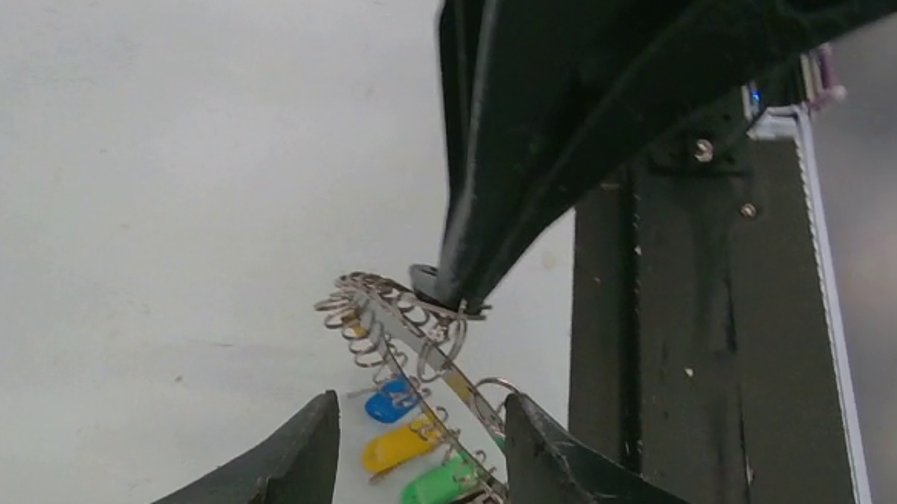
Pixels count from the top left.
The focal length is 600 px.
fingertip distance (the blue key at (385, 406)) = 22.6 cm
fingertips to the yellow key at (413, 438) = 21.6 cm
